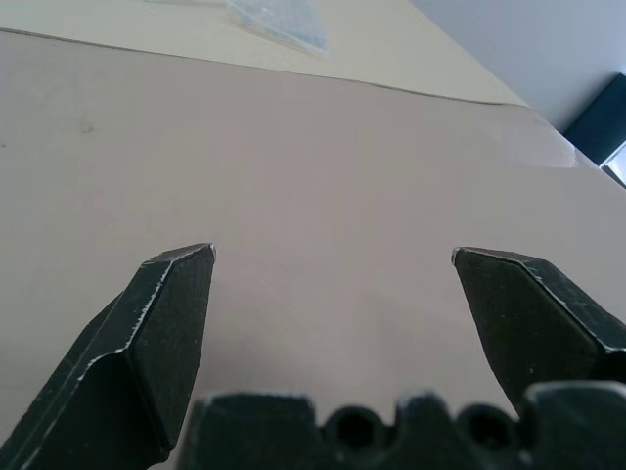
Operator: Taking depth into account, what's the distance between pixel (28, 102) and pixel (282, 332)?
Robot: 14 centimeters
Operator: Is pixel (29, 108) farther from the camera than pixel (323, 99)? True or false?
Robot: False
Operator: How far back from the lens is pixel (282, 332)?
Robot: 12 centimeters
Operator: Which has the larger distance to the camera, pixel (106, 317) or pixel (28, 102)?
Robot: Pixel (28, 102)
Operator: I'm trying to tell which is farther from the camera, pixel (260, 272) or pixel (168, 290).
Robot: Pixel (260, 272)
